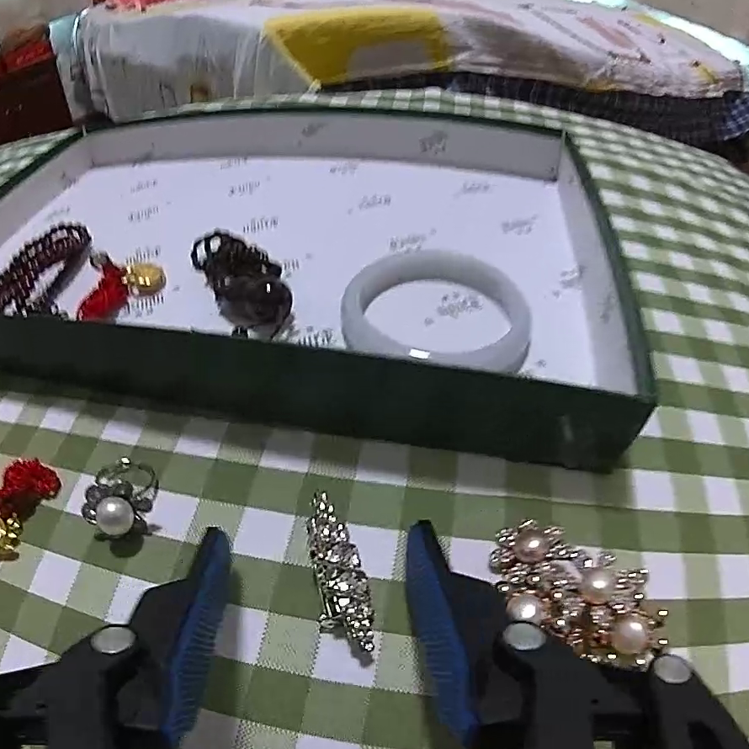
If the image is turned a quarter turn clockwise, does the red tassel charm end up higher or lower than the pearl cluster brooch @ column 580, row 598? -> higher
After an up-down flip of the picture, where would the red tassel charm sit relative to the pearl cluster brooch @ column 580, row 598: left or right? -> left
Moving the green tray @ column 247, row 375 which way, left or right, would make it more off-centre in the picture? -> left
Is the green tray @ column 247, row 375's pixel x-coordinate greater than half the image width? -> no
